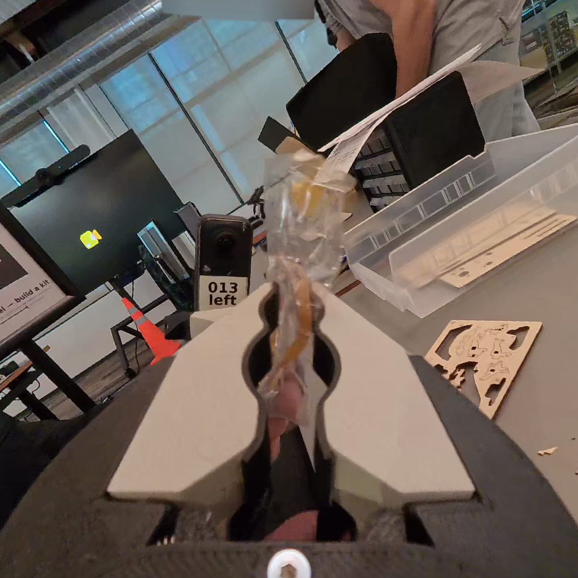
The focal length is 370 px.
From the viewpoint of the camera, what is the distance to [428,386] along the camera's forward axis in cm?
8.3

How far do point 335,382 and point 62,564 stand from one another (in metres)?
0.060

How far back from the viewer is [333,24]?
3.414ft

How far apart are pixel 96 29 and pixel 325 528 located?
4.870 meters

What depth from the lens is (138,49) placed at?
4.617 meters

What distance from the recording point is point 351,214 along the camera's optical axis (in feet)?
3.955

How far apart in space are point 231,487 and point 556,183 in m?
0.507

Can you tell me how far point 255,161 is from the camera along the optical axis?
5.099m

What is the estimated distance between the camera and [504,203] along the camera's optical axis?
425mm

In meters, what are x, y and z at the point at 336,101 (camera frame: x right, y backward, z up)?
(0.119, -0.961, 0.460)

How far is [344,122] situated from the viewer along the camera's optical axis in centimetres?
97.3

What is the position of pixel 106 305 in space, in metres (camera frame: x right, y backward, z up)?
(-2.382, -4.834, -0.250)

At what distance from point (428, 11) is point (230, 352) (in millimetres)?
1021

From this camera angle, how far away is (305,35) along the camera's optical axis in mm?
4948

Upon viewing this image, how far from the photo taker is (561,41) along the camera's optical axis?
4.475 meters

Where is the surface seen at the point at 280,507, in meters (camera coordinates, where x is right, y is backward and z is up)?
(-0.008, -0.319, -0.201)

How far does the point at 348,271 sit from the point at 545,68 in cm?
517.1
